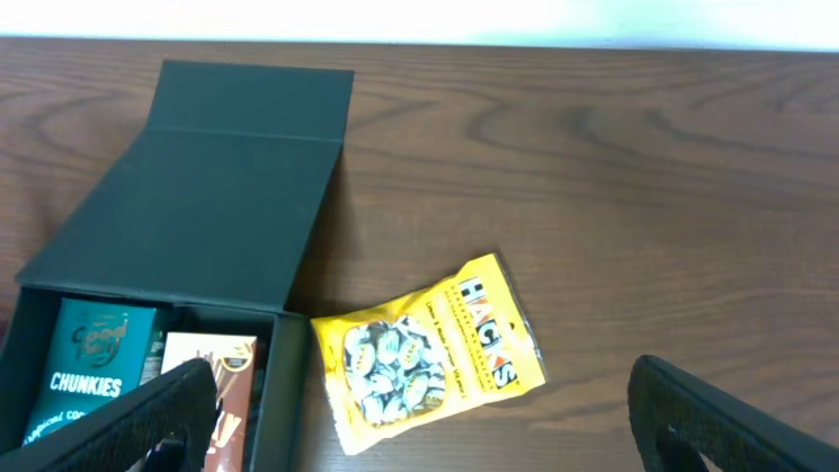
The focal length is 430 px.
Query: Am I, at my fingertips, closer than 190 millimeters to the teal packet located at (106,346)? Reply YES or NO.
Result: NO
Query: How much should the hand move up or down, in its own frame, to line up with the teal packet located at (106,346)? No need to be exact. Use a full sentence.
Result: The up/down offset of the teal packet located at (106,346) from the tool axis, in the gripper's own frame, is 144 millimeters down.
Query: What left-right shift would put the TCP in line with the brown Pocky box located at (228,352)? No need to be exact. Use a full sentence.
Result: In the left-right direction, the brown Pocky box located at (228,352) is displaced from the claw by 150 millimeters to the left.
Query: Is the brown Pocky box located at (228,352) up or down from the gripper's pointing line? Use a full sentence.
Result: To aim directly at the brown Pocky box located at (228,352), the end effector must shift, in its own frame, down.
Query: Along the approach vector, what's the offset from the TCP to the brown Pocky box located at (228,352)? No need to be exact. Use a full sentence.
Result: In the pointing direction, the distance still to close between the jaws and the brown Pocky box located at (228,352) is 195 millimeters.
